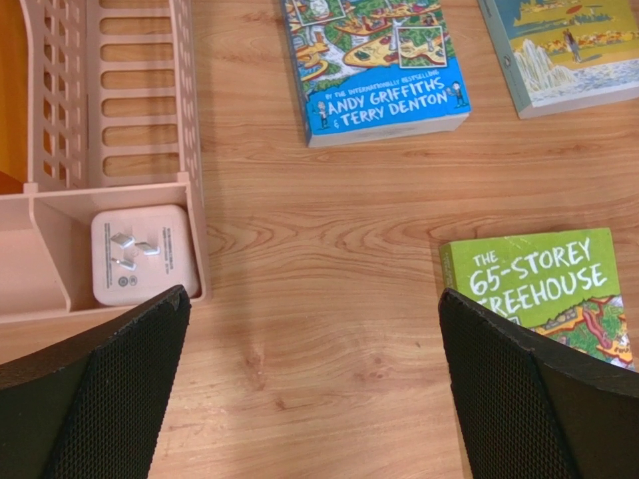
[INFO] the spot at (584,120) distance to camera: 39 cm
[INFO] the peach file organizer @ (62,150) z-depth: 28 cm
